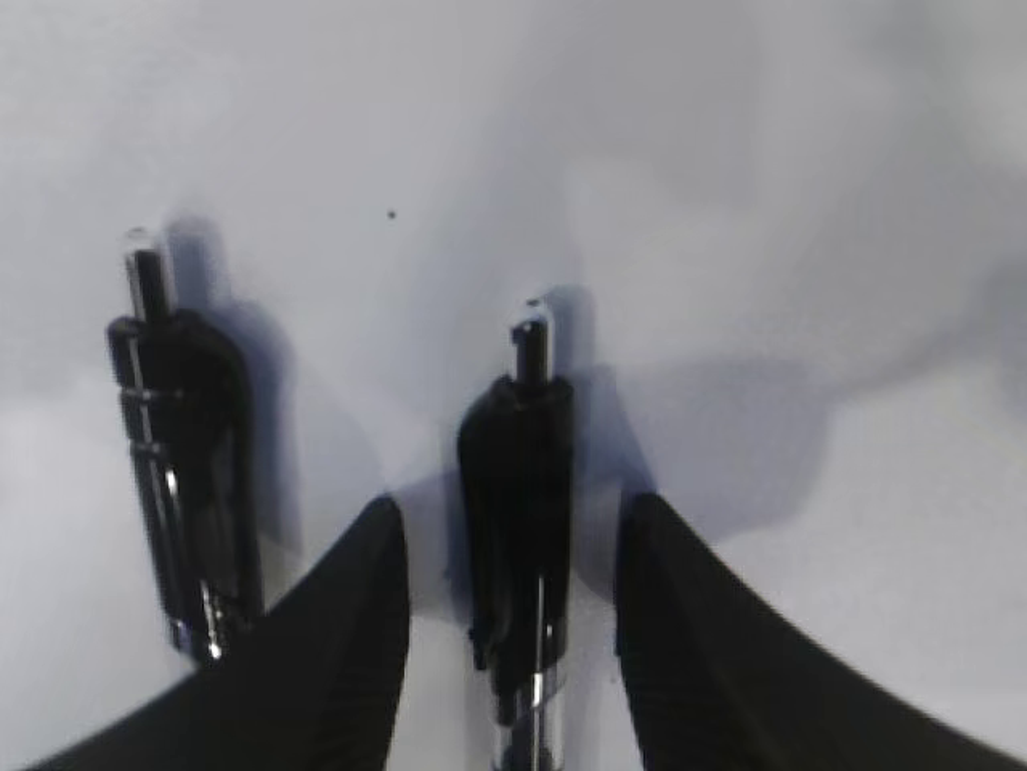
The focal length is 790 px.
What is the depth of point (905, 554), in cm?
12.1
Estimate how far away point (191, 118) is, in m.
0.099
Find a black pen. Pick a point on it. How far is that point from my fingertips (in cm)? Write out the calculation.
Where the fingertips would meet: at (508, 520), depth ≈ 12.1 cm
Black pen: at (515, 445), depth ≈ 10.5 cm
Ahead = object depth - fingertip depth = 10.5 - 12.1 = -1.6 cm
Right of the fingertips ≈ 0.1 cm
Down from the fingertips ≈ -1.3 cm
Distance = sqrt(ahead^2 + right^2 + down^2) = sqrt((-1.6)^2 + 0.1^2 + (-1.3)^2) = 2.1 cm
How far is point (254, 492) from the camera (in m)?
0.116
